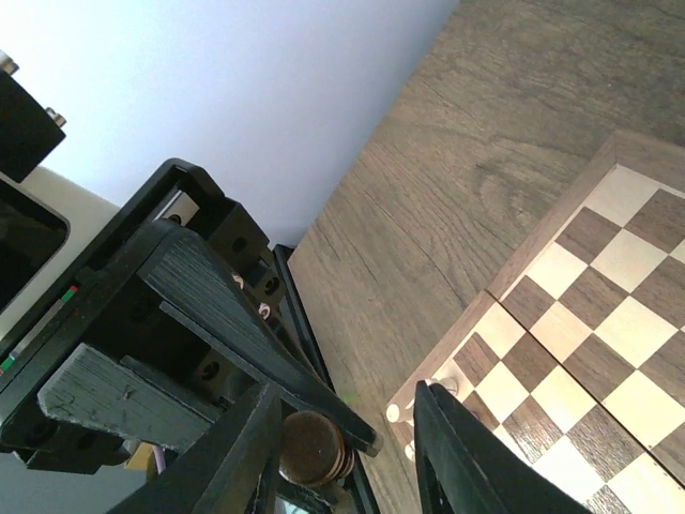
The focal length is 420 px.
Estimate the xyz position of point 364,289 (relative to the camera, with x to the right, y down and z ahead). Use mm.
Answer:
(28, 38, 484)

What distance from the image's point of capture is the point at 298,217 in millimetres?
692

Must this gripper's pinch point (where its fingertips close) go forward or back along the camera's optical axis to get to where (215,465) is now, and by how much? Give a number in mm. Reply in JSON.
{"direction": "back", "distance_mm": 37}

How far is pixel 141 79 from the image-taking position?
1.675 feet

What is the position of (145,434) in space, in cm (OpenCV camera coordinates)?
(-4.8, 4.4, 10.2)

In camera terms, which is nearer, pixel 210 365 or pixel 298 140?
pixel 210 365

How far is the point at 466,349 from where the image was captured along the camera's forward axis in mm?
321

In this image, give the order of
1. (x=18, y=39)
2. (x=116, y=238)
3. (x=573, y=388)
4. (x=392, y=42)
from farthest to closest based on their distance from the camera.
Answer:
(x=392, y=42)
(x=18, y=39)
(x=573, y=388)
(x=116, y=238)

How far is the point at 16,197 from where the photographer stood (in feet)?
0.288

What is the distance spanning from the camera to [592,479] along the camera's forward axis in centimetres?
23.1

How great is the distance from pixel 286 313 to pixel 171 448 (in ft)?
1.641

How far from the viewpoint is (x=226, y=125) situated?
574mm

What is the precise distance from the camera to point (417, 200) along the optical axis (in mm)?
457

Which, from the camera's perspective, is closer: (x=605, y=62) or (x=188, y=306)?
(x=188, y=306)

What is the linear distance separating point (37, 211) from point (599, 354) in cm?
27.9

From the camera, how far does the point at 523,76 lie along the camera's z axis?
39.1cm

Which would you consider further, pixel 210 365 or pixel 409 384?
pixel 409 384

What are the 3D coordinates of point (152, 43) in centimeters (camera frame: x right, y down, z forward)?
(-22.4, -25.4, 49.2)

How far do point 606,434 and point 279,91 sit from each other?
0.523m

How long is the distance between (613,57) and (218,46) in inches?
16.76

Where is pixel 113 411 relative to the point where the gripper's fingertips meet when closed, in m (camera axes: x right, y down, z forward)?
(-0.058, 0.004, 0.008)

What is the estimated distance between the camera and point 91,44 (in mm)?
475

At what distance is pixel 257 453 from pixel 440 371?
0.285m

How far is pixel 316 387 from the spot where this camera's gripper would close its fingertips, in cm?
1.4

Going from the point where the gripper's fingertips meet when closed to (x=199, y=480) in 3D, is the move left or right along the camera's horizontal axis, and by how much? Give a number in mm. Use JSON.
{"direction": "left", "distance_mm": 20}

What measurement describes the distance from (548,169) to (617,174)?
2.85 inches

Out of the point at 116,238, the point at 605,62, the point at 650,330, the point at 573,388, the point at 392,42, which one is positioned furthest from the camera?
the point at 392,42
